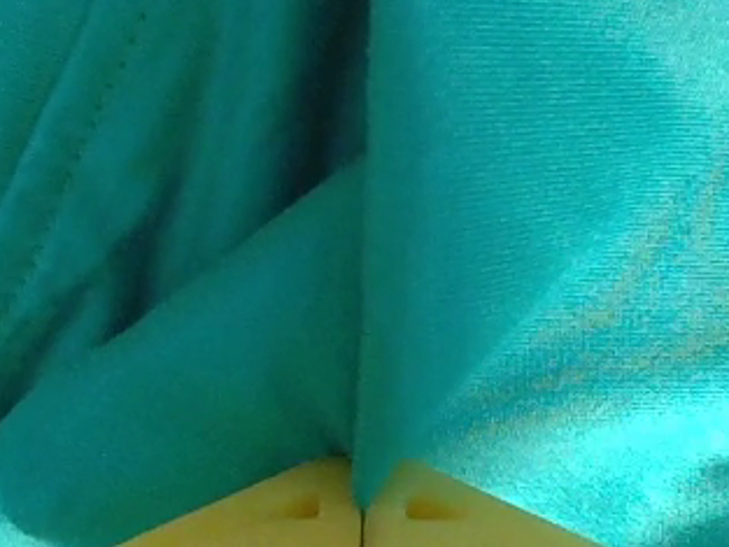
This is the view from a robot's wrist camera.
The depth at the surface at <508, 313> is 3.7 in.
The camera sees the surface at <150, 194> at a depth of 3.9 in.
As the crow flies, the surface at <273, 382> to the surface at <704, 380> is 2.0 in.
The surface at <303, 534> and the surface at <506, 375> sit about 1.3 in from each other.
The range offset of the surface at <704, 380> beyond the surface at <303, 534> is 1.2 in.
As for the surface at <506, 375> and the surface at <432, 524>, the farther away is the surface at <506, 375>.
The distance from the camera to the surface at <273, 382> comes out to 3.8 in.
